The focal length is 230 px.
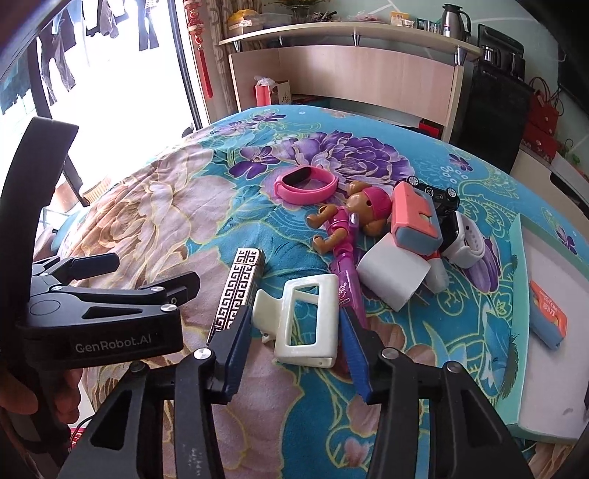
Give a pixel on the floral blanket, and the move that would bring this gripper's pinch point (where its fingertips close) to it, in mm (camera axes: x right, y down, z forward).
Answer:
[154,192], offset (-185, -118, 121)

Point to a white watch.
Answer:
(465,243)

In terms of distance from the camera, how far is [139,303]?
87 mm

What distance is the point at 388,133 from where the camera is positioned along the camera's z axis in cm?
32.4

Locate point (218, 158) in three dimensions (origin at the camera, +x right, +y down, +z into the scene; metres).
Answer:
(-0.104, -0.133, 0.284)

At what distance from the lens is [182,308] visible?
0.155m

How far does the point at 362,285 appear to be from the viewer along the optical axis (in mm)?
157

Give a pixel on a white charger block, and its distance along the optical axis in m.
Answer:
[392,275], 0.134 m

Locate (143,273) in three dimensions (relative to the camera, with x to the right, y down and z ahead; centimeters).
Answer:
(-14.1, 1.9, 17.8)

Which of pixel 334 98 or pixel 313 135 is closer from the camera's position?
pixel 313 135

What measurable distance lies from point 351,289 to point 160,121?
1.924 metres

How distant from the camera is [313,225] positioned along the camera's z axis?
0.172m

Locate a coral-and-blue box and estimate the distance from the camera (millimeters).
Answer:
(413, 217), 139 millimeters

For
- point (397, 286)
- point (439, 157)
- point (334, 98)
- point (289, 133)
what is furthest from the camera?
point (334, 98)

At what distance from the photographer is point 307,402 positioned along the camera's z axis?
0.361 feet

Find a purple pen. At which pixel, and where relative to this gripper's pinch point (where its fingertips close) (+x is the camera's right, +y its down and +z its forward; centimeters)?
(348,287), offset (3.4, -1.4, 1.2)

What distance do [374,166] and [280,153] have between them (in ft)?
0.414

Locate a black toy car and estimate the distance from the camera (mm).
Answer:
(437, 195), 182 mm

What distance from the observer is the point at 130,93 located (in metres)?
0.977

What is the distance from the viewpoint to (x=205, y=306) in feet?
0.512

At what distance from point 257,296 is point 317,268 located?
0.205 ft

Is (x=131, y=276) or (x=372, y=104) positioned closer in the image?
(x=131, y=276)

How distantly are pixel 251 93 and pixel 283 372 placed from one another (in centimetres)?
155.3
